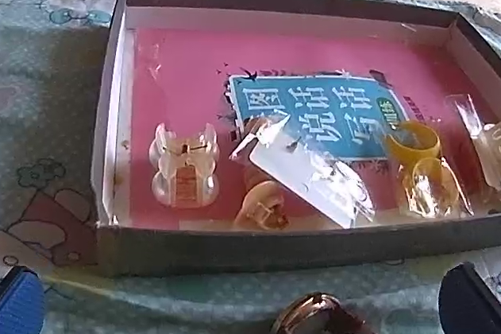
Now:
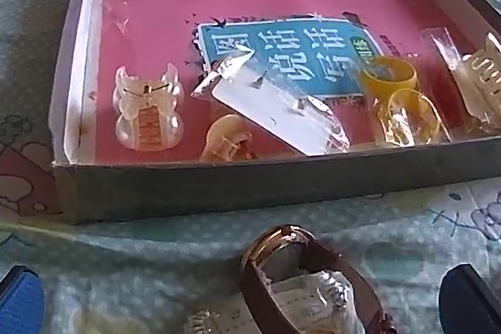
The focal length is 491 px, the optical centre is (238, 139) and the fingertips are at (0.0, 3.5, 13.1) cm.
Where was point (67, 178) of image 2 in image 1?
[110, 238]
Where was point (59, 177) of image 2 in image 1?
[102, 236]
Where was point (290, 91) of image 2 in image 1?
[321, 156]
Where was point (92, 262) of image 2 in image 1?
[129, 318]
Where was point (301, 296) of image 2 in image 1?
out of view
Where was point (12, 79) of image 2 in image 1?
[45, 120]
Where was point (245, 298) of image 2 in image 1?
out of view
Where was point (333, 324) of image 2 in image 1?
out of view
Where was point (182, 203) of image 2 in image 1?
[216, 264]
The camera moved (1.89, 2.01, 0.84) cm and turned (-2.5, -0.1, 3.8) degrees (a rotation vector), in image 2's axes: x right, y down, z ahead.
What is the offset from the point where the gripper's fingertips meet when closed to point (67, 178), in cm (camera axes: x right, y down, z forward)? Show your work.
Match in image 1: (110, 238)
Lens distortion: small
With the camera's turn undone = (110, 238) rotated by (2.5, 0.1, -3.8) degrees = (118, 224)
Shift in x = 118 - 67 = 51 px
Pixels from centre = 118 - 238 = -120 px
Depth = (focal length * move right - pixels from centre * move ahead) / shift = (491 * 1.89 - (-120) * 0.84) / 51 = (927.99 - (-100.8)) / 51 = 1028.79 / 51 = 20.2 cm
Right of the camera ≈ -7.4 cm
Down from the camera ≈ 1.7 cm
From the fingertips = (right, down, depth) - fingertips = (-7.4, 1.7, 20.2) - (0.0, 3.5, 13.1) = (-7.4, -1.8, 7.1) cm
Would closing now pinch that exact spot? no
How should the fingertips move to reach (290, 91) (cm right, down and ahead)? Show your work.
Match in image 1: (321, 156)
Lens distortion: small
With the camera's turn undone = (321, 156) rotated by (2.5, 0.1, -3.8) degrees = (322, 129)
Shift in y = 129 - 91 = 38 px
Pixels from centre = 129 - 139 = -10 px
Depth = (focal length * move down - pixels from centre * move ahead) / shift = (491 * 2.01 - (-10) * 0.84) / 38 = (986.91 - (-8.4)) / 38 = 995.31 / 38 = 26.2 cm
Right of the camera = (x - centre x) * depth / focal length = (290 - 238) * 26.2 / 491 = 2.8 cm
Down from the camera = (y - centre y) * depth / focal length = (91 - 139) * 26.2 / 491 = -2.6 cm
From the fingertips = (right, down, depth) - fingertips = (2.8, -2.6, 26.2) - (0.0, 3.5, 13.1) = (2.8, -6.1, 13.1) cm
Would closing now pinch that exact spot? no
